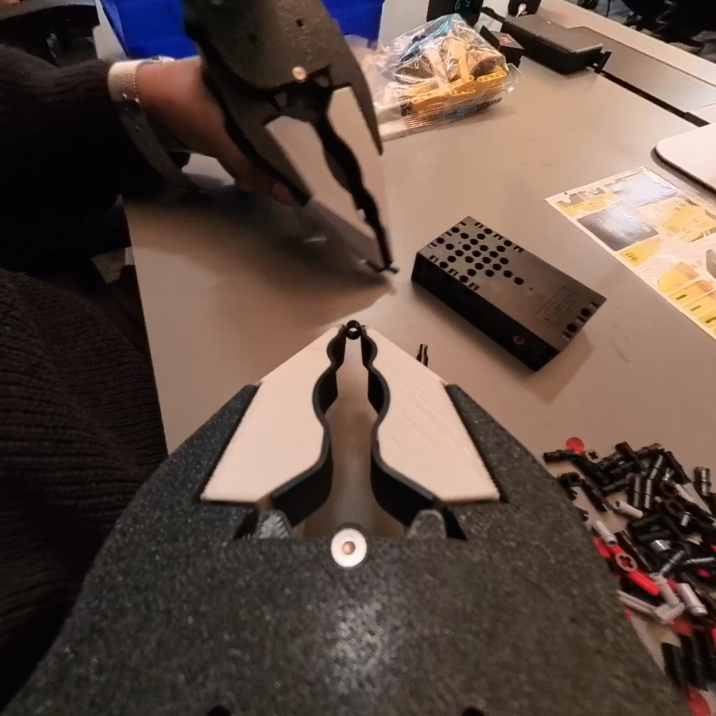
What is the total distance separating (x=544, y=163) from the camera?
294 mm

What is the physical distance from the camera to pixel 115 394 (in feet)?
0.558

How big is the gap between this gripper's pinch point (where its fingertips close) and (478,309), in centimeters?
8.5

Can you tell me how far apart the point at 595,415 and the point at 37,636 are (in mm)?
282

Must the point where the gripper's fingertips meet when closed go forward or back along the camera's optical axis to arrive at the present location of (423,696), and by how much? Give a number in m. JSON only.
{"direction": "back", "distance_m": 0.115}

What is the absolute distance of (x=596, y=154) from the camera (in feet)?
0.992

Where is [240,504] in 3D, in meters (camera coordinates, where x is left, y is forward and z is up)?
(0.025, 0.063, -0.031)

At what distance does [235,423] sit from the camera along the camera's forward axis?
8.2 centimetres

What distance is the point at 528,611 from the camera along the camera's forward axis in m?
0.045

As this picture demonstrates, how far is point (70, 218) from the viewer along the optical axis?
26.6 centimetres

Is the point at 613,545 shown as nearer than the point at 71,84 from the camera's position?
Yes

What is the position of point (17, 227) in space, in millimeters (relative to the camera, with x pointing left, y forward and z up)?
(285, 251, 109)

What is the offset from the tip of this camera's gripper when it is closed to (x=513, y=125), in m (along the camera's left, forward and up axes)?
(-0.169, 0.174, 0.238)

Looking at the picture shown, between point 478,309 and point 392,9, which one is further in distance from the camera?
point 392,9

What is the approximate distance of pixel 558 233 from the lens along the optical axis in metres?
0.246

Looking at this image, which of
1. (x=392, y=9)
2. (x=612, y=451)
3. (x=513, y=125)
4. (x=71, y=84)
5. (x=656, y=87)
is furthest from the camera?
(x=392, y=9)

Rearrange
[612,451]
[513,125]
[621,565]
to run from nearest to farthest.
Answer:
[621,565] → [612,451] → [513,125]

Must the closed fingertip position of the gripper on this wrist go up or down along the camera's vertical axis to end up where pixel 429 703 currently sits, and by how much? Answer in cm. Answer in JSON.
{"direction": "down", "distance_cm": 5.7}

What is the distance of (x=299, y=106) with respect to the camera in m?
0.177

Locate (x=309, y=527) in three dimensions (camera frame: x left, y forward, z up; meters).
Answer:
(0.023, 0.144, -0.081)

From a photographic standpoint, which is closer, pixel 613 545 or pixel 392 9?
pixel 613 545

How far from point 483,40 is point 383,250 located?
12.21 inches

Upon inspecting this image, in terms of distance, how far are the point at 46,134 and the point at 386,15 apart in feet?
1.816

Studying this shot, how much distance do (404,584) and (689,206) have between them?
39.7 cm

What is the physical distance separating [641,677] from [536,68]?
0.590 meters

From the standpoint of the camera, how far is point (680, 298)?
215 mm

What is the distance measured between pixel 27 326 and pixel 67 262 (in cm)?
22.2
